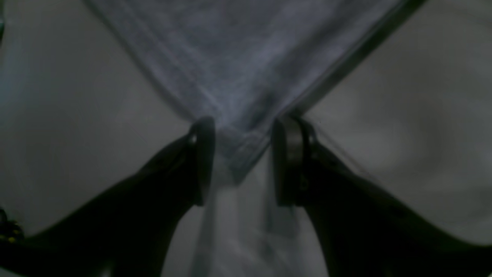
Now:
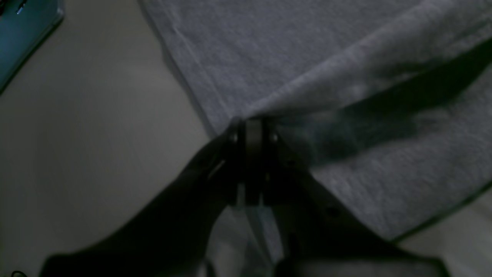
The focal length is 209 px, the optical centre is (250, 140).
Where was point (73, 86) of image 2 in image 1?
[17, 83]
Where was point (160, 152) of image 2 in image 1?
[105, 108]
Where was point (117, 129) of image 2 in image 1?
[65, 105]
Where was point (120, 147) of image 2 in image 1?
[75, 121]
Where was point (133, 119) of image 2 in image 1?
[72, 87]
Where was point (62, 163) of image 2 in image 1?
[43, 159]
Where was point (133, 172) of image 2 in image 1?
[93, 139]
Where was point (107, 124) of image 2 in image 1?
[56, 104]
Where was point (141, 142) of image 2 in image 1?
[87, 106]
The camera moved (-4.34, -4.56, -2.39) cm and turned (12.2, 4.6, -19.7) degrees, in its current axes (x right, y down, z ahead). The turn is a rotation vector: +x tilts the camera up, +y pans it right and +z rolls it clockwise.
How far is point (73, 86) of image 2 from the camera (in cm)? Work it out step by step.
Match in image 1: (17, 83)
Lens distortion: too large to triangulate
Depth by eye ≈ 28.0 cm
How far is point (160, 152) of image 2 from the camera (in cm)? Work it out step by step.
Match in image 1: (105, 108)
Lens distortion: small
Without the rotation = (105, 108) rotated by (-12.2, -4.6, 19.7) degrees = (97, 100)
Parallax in x = 97 - 160 = -63 px
Pixels from centre = 97 - 250 = -153 px
Depth = (focal length · move right - pixels from centre · move ahead) / parallax = (209 · (-4.34) - (-153) · (-2.39)) / (-63) = (-907.06 - 365.67) / (-63) = -1272.73 / (-63) = 20.2 cm
